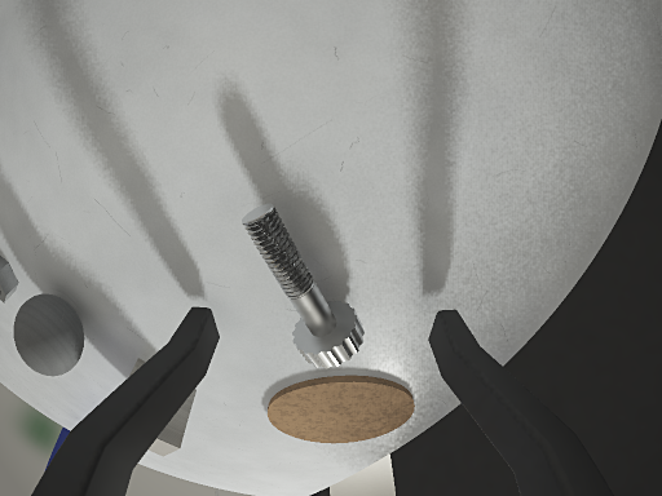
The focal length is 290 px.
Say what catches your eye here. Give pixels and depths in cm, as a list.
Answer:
- bolt (305,295): 8.2 cm
- ball (48,335): 7.9 cm
- coaster (340,408): 14.3 cm

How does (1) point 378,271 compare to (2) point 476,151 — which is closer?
(2) point 476,151

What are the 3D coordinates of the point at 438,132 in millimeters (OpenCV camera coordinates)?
(31, -33, 74)

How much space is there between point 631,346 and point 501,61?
0.311 m

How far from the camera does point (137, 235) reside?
0.290 ft

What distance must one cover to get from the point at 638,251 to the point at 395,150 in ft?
1.077

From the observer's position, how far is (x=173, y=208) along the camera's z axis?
84 millimetres

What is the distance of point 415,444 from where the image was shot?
1.406ft

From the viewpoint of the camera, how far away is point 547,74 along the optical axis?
0.203 feet

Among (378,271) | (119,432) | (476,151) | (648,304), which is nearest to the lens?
(119,432)

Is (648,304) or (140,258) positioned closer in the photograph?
(140,258)

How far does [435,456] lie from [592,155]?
491 millimetres

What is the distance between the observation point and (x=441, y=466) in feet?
1.133

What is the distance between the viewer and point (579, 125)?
0.229ft

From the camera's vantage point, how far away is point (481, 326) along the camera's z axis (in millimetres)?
118

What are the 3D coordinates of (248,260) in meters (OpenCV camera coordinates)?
(-0.028, 0.004, 0.095)

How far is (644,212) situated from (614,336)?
0.140 meters

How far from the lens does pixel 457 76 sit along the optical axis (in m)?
0.066
